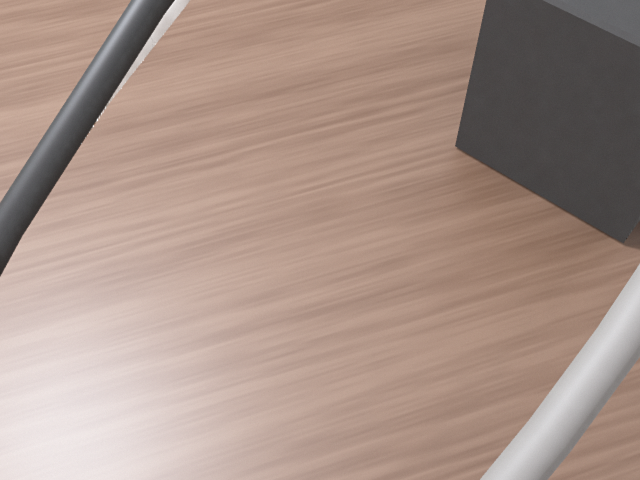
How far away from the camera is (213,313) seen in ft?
1.256

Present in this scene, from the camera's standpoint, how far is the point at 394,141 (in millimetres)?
440

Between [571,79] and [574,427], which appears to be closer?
[574,427]

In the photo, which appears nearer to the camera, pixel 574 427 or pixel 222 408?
pixel 574 427

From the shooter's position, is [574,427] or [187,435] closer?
[574,427]

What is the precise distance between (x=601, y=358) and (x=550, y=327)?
201 mm

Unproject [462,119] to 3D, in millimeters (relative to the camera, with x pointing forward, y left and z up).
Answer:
(416, -74, 63)

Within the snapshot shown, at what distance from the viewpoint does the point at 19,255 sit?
40.1cm

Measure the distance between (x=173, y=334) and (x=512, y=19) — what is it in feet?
0.687

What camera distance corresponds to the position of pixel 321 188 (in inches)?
16.65

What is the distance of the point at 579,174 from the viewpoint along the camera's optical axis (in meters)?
0.388

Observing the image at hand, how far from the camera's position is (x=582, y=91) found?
0.351 meters

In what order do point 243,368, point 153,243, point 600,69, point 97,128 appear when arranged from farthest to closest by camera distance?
point 97,128
point 153,243
point 243,368
point 600,69

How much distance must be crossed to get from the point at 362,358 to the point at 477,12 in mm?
245

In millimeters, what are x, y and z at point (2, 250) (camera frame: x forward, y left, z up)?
(89, 35, -1)

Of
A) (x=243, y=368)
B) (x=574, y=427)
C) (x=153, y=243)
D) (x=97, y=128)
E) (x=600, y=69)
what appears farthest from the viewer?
(x=97, y=128)

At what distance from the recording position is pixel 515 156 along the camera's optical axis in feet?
1.342

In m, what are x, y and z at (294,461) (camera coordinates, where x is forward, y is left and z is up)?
(0.344, 0.011, -0.095)

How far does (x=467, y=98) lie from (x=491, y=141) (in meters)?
0.027

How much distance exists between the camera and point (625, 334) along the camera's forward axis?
18.3 cm

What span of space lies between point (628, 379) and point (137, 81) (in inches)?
12.13

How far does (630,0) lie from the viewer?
0.328 meters

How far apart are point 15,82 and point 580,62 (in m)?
0.314
